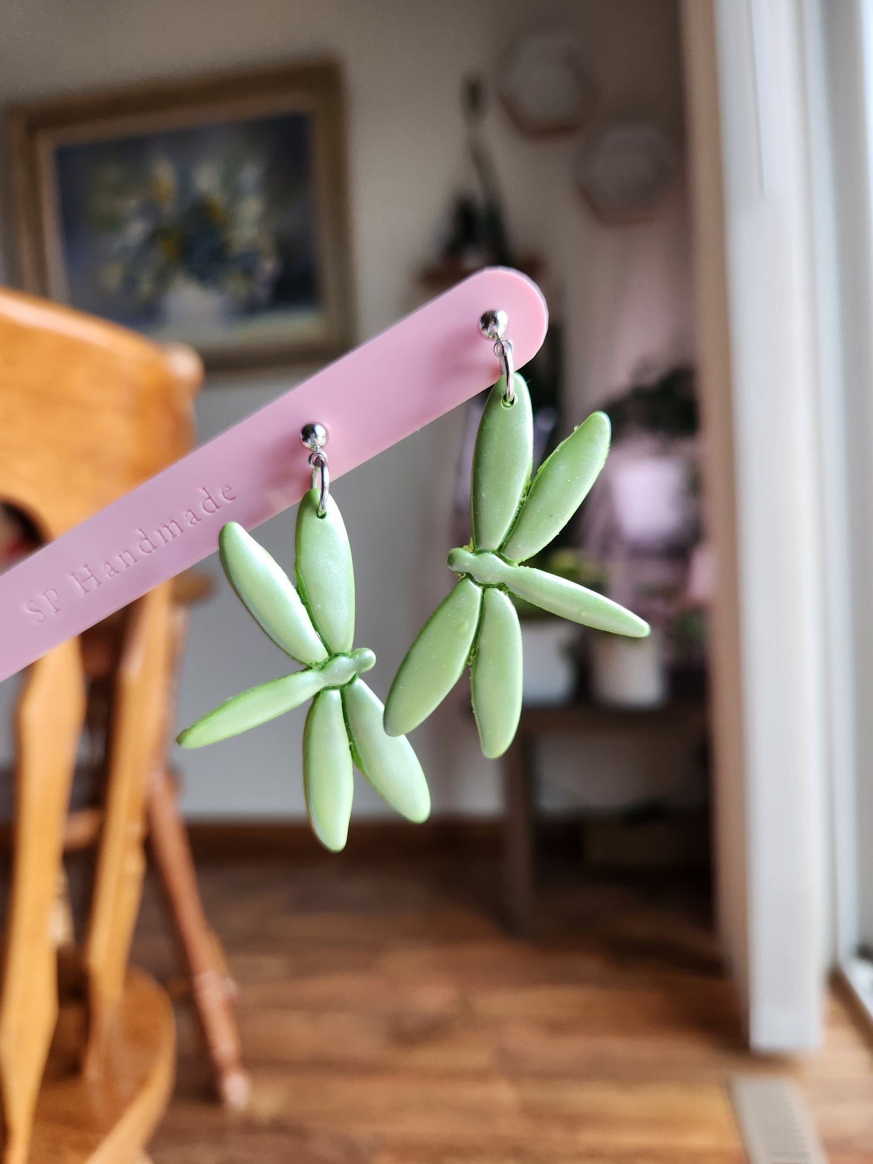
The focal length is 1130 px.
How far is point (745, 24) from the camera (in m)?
1.230
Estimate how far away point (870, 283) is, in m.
1.366
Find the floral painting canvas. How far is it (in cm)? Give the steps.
Position in the image: (204, 225)
Edge pixels: (38, 188), (344, 255)
Size in pixels = √((344 - 38)² + (255 - 188)²) = 313 px
Real size ≈ 56.7 cm
Depth = focal length · real size / size in pixels = 1130 · 56.7 / 313 = 204.7 cm
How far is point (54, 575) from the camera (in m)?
0.586
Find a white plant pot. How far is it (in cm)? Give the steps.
Position in the image: (548, 661)
Edge pixels: (547, 705), (548, 618)
Size in pixels = √((548 - 547)² + (705 - 618)²) = 87 px
Real size ≈ 13.1 cm
Depth = focal length · real size / size in pixels = 1130 · 13.1 / 87 = 170.1 cm
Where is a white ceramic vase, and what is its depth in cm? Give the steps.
Position in the image: (628, 670)
Edge pixels: (588, 641), (667, 697)
Size in pixels = √((667 - 588)² + (697 - 641)²) = 97 px
Real size ≈ 14.2 cm
Depth = focal length · real size / size in pixels = 1130 · 14.2 / 97 = 165.4 cm
